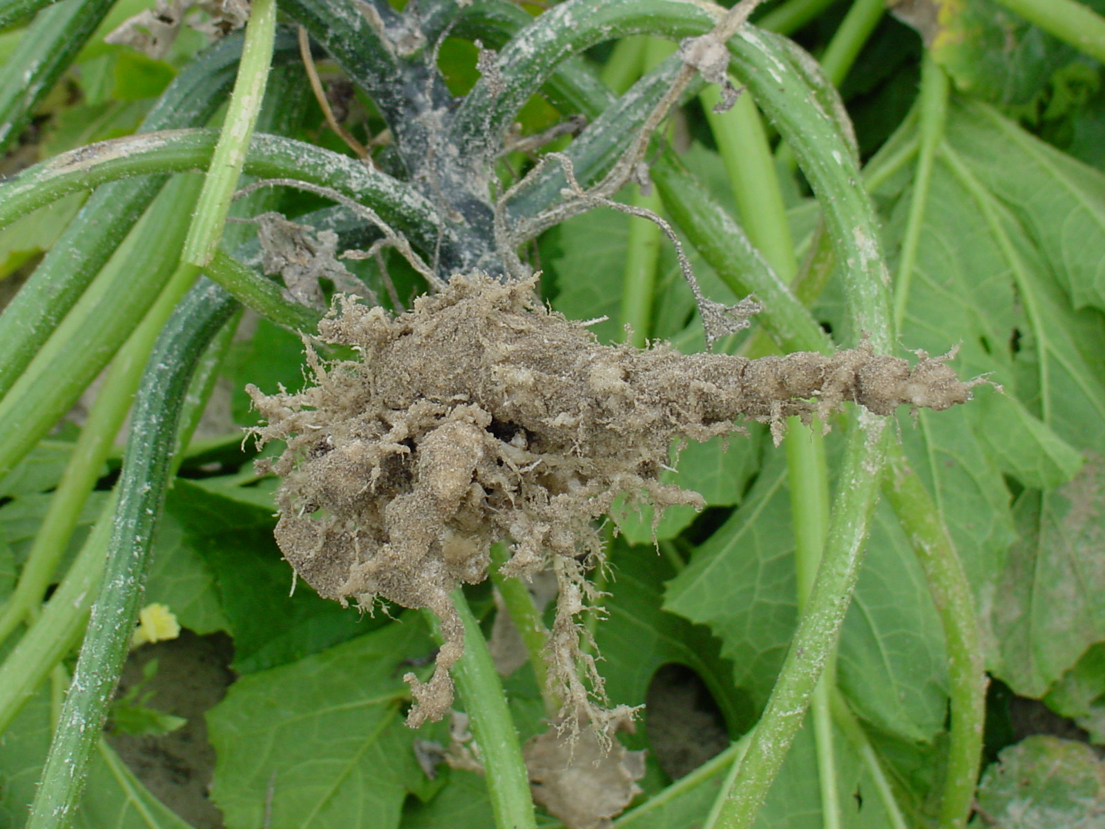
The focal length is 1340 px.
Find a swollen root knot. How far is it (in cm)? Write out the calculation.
Pixel: (519, 451)
Endpoints: (281, 501), (949, 368)
Size in the image = sqrt((949 - 281)^2 + (501 - 368)^2) = 681 px
Physical size ≈ 20.0 cm
Distance from the camera = focal length * physical size / size in the image = 1340 * 20.0 / 681 = 39.4 cm
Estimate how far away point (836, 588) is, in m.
0.43
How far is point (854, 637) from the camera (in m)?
0.59
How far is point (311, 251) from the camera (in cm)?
45.3
